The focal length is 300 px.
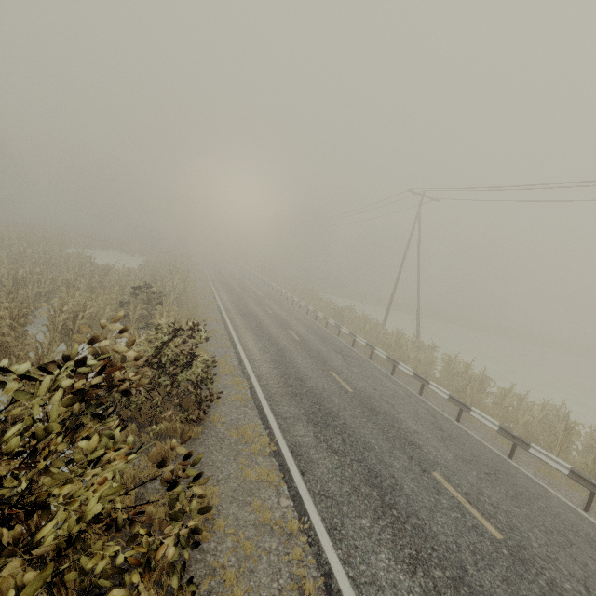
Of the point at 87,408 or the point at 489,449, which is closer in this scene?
the point at 87,408

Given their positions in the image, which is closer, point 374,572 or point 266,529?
point 374,572

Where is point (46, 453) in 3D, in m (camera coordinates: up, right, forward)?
(-1.65, -2.67, 3.16)

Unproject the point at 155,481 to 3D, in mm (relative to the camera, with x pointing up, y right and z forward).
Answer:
(-3486, -2692, 5648)

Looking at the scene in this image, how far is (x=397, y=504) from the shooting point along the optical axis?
6180 mm

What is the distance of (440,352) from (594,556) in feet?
73.2

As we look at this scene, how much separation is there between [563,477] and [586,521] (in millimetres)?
2605

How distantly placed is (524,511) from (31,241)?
2996 centimetres

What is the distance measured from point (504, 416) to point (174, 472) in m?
13.3

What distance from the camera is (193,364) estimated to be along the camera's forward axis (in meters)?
7.02

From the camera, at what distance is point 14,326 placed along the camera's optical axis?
8.41 meters

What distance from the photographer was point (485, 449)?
375 inches

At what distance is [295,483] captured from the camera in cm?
623

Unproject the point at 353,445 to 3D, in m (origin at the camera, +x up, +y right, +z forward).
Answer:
(-3.90, 1.46, 7.88)

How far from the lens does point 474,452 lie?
29.9 ft

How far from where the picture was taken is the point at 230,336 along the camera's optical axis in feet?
49.1

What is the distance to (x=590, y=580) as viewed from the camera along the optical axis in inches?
214

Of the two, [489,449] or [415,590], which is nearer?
[415,590]

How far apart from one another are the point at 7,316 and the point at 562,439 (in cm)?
1708

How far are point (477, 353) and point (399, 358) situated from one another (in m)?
18.4

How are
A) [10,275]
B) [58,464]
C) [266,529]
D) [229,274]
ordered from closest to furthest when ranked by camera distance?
1. [58,464]
2. [266,529]
3. [10,275]
4. [229,274]

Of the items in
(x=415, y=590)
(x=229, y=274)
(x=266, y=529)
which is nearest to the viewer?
(x=415, y=590)
